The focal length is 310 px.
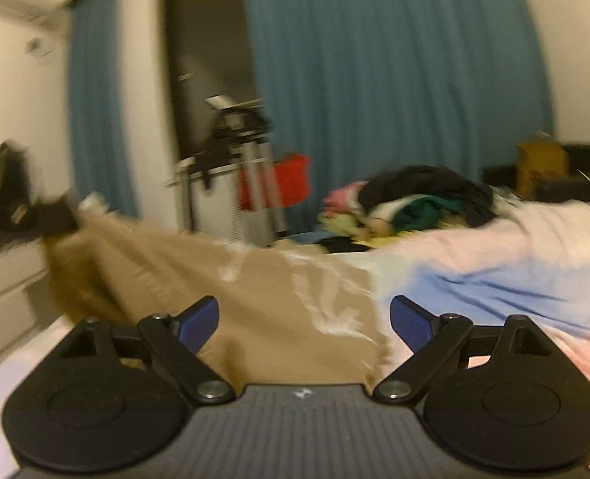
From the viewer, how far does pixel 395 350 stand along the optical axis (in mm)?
309

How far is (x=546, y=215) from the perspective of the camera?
0.485 meters

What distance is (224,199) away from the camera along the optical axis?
5.615ft

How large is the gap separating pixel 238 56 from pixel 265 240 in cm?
122.7

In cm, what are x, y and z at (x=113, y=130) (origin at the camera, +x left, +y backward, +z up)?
(111.3, -158.0, 65.2)

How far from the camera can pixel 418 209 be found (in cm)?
111.2

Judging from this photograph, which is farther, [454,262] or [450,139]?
[450,139]

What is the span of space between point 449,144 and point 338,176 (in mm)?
615

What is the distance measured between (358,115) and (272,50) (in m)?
0.566

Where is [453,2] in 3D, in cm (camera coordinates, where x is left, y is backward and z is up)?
(-87.9, -118.8, 132.7)

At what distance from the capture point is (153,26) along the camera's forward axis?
147.7 cm

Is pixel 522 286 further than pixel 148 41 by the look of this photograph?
No

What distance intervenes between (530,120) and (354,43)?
3.621 feet

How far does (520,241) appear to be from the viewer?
0.453 metres

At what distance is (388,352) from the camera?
0.307m

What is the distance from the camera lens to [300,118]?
1485 mm

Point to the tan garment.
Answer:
(283, 285)

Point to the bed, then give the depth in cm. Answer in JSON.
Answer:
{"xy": [530, 251], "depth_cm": 41.6}

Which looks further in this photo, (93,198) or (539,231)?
(93,198)
